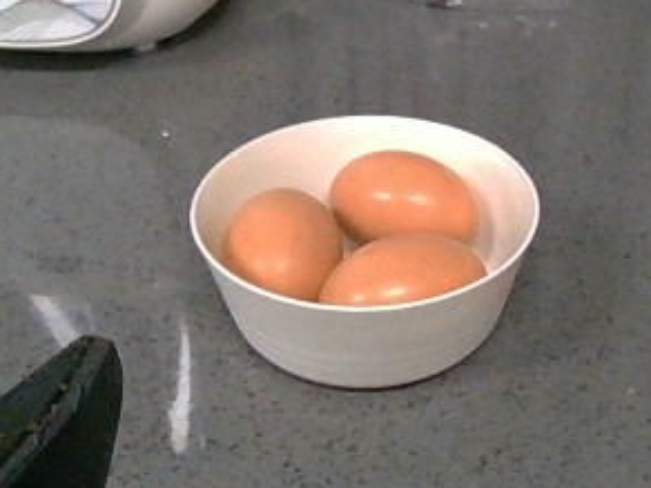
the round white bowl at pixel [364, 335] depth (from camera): 11 in
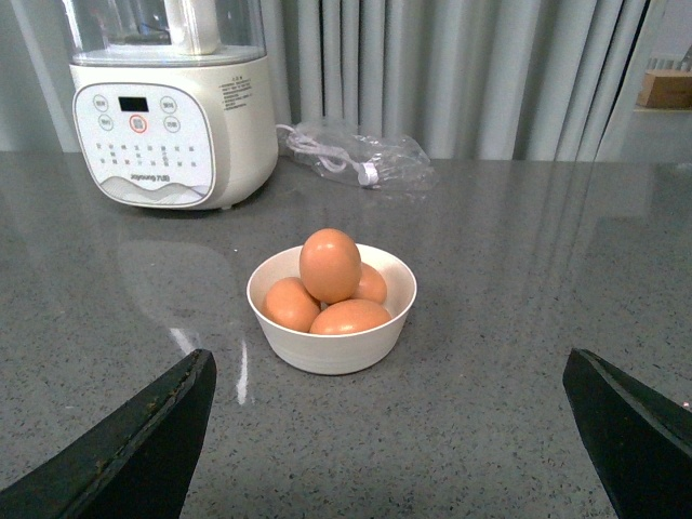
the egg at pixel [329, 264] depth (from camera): 11 in
